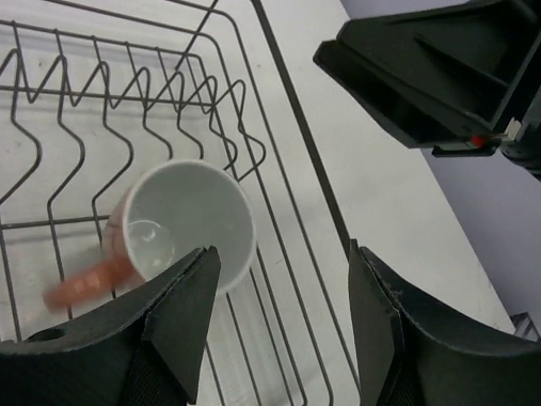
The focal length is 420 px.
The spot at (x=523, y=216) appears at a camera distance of 672 millimetres.
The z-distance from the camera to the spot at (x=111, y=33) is 426 millimetres.
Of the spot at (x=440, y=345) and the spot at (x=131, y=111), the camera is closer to the spot at (x=440, y=345).
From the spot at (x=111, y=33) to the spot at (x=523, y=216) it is 664 millimetres.
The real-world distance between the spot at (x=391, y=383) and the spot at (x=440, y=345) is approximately 27 millimetres.
